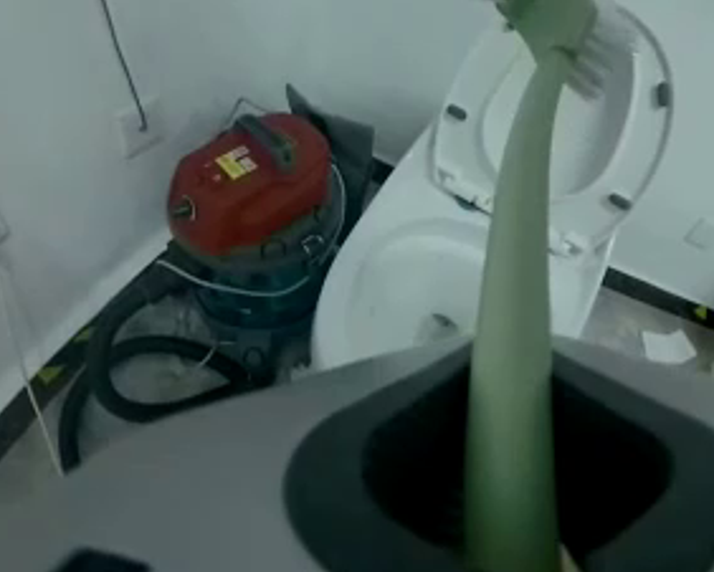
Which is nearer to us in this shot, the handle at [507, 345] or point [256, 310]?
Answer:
handle at [507, 345]
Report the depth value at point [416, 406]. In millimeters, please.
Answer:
85
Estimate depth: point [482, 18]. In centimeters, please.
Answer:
68.8
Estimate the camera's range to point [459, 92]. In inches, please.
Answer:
21.9
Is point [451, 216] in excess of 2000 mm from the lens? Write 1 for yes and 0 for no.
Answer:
0
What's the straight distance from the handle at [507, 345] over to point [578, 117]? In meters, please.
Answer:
0.583
